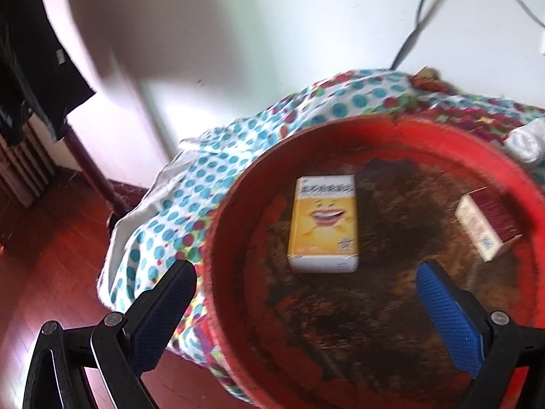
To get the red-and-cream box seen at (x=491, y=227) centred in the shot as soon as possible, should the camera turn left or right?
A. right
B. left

A.

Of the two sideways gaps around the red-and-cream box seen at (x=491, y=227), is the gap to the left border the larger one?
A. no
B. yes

B.

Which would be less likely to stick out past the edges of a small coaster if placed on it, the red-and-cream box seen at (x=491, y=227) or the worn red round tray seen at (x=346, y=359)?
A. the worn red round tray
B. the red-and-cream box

B.

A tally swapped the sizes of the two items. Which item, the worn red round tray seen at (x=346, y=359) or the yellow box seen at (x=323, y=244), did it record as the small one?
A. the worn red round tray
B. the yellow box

A.

